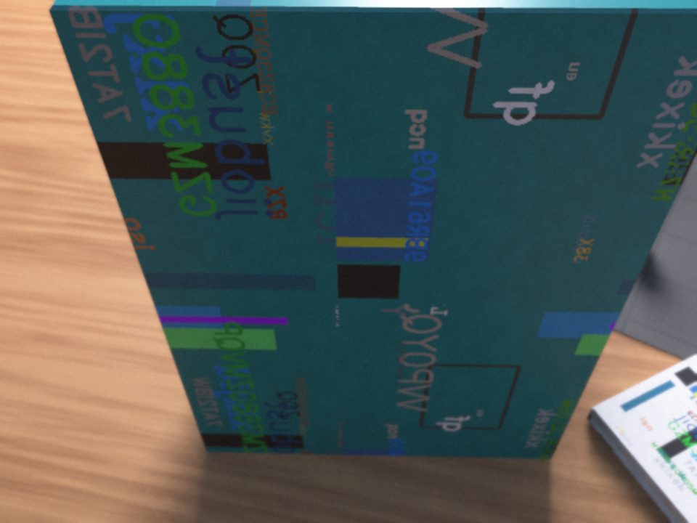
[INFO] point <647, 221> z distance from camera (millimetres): 190
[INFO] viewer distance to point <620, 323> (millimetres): 350
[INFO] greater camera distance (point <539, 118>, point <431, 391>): point <431, 391>
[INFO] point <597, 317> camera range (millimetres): 223
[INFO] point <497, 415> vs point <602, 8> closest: point <602, 8>
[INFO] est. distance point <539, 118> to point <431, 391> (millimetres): 129
